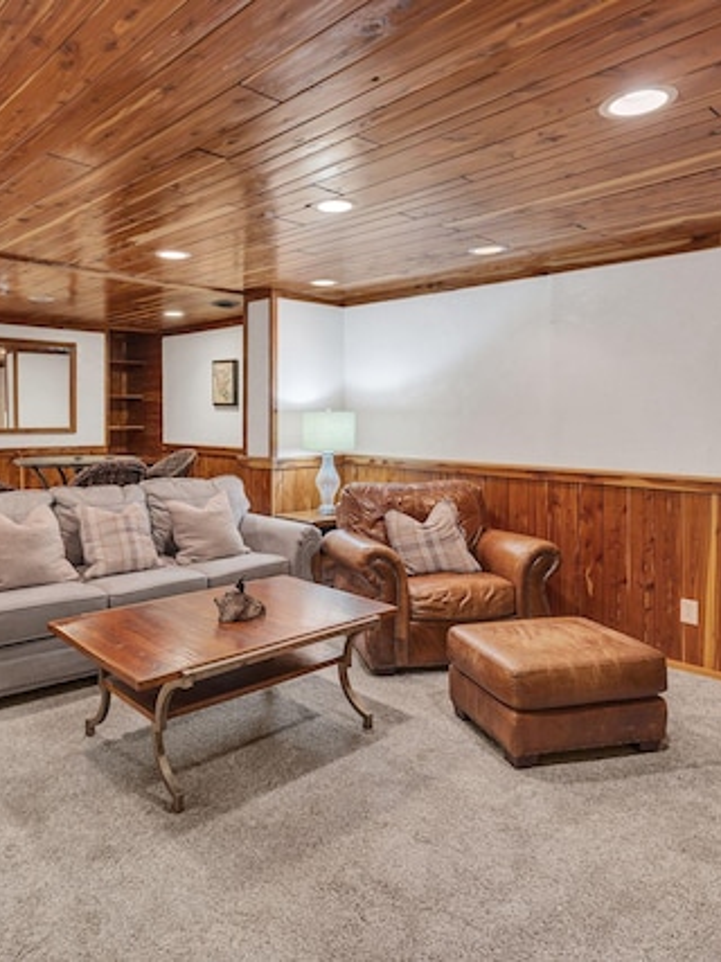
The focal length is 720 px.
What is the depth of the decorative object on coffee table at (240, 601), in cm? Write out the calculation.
Edges: (219, 622), (254, 595)
True size ≈ 17.3 cm
Apparent size = √((254 − 219)² + (622 − 595)²) = 44 px
Depth = focal length × true size / apparent size = 720 × 17.3 / 44 = 283.1 cm
